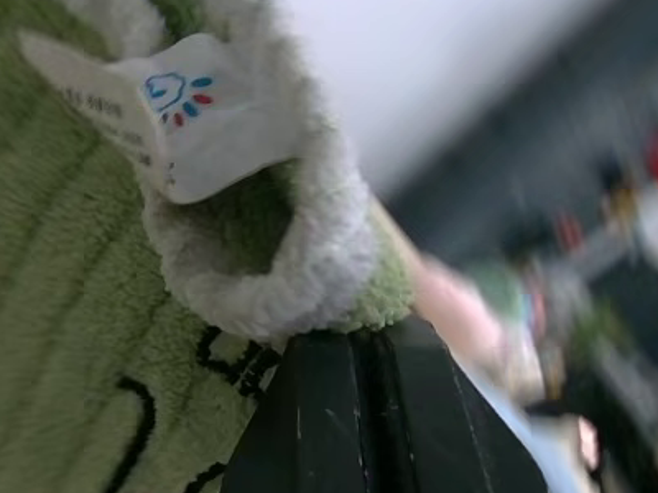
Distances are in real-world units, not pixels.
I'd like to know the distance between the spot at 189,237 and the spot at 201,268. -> 0.5 cm.
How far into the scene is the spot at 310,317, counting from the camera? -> 7.7 cm.
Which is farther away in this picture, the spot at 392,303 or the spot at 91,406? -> The spot at 91,406.
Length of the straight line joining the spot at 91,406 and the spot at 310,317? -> 5.0 cm.
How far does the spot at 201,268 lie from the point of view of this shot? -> 8.4 cm.
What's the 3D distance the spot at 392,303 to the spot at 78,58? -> 5.9 cm.
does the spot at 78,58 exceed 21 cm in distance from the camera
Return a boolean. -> False
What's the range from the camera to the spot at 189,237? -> 8.7 cm.
